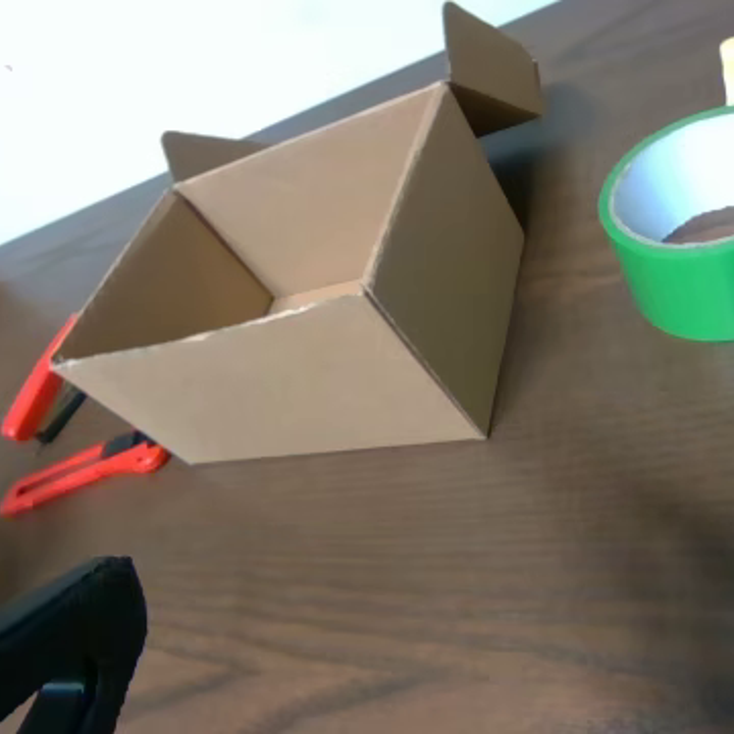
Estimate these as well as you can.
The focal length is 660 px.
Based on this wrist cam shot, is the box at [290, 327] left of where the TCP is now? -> yes
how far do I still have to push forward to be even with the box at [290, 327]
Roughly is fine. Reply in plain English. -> 16 centimetres forward.
